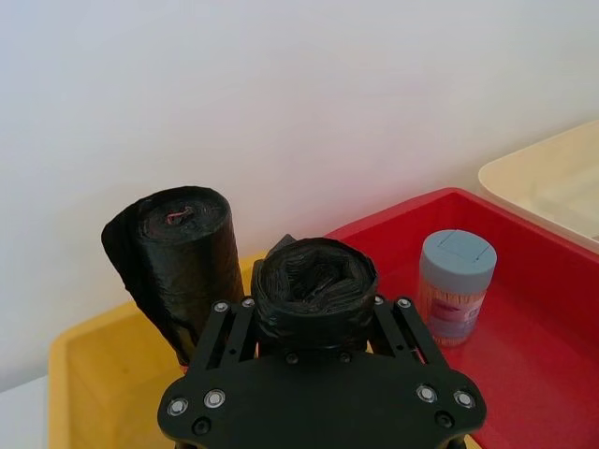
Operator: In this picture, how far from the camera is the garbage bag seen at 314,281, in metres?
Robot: Somewhere near 0.148m.
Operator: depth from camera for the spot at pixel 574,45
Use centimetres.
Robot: I'd estimate 43.2cm.
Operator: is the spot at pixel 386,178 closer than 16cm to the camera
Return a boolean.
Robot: False
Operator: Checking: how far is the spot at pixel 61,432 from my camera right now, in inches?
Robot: About 7.5in from the camera.
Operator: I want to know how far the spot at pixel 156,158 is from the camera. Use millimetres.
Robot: The spot at pixel 156,158 sits about 250mm away.
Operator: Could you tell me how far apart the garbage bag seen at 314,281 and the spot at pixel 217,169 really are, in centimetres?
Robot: Estimated: 15.8cm.
